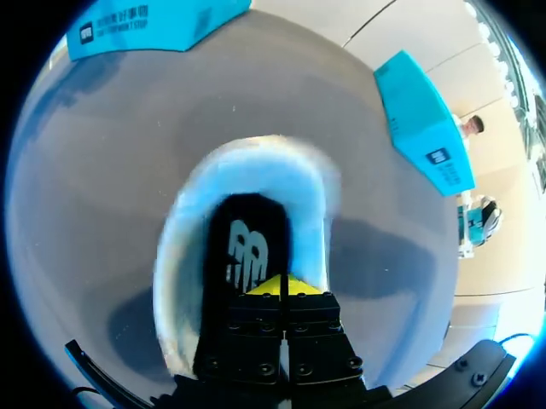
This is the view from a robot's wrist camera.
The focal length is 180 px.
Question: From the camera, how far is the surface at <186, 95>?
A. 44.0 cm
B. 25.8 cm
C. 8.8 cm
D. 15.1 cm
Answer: D.

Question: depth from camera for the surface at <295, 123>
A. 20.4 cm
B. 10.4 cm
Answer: A.

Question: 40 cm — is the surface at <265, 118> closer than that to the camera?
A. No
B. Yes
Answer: B.

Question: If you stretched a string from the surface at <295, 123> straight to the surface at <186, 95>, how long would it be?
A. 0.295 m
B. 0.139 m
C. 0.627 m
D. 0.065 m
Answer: B.

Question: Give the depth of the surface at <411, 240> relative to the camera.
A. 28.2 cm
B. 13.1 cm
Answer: A.

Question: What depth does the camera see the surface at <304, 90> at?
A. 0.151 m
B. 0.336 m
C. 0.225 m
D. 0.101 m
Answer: C.

